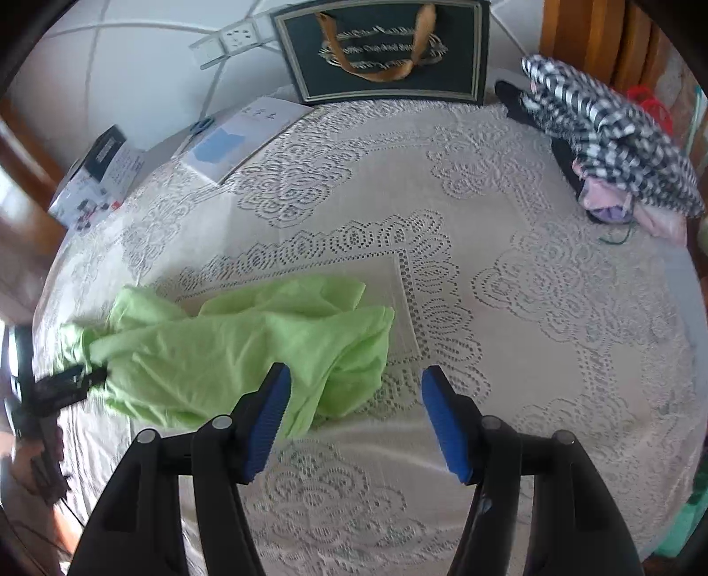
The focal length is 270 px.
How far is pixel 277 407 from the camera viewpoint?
9.6 centimetres

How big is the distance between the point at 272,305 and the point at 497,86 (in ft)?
1.326

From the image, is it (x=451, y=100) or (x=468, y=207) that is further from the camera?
(x=451, y=100)

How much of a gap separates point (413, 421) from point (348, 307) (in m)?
0.095

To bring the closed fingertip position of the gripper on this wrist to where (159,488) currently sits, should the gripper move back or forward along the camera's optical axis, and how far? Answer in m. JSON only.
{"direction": "back", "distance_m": 0.082}

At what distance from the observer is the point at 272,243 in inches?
9.83

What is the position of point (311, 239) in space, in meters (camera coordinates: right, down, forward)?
(-0.038, -0.055, 0.243)

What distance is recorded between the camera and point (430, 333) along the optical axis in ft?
0.636

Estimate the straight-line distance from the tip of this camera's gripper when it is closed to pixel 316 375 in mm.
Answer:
45

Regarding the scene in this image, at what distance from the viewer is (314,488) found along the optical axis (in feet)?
0.538

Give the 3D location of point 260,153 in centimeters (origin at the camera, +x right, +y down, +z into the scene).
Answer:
(-12.4, -19.6, 31.3)

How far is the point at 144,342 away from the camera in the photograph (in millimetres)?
190

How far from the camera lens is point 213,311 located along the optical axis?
0.714 feet

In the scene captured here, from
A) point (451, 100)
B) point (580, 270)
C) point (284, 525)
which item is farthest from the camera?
point (451, 100)

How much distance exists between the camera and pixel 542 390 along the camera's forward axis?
161 millimetres

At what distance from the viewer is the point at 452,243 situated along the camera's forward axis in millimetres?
217

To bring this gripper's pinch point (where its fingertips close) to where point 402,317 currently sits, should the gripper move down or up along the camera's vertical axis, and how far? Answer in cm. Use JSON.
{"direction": "up", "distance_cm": 2.4}

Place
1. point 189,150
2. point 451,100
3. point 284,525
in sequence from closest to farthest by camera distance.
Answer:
point 284,525
point 451,100
point 189,150

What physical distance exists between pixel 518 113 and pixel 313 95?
298 mm

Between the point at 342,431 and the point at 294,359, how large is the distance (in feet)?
0.207

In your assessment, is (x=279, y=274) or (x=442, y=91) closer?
(x=279, y=274)

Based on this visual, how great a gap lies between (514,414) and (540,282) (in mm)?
110

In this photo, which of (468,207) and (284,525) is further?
(468,207)

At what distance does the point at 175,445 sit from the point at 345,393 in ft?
0.410

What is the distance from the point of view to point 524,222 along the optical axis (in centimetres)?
21.3

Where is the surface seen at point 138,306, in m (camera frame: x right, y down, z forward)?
(-0.229, 0.006, 0.223)

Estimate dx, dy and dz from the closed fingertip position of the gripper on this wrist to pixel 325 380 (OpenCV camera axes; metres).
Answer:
(-0.019, 0.014, 0.039)
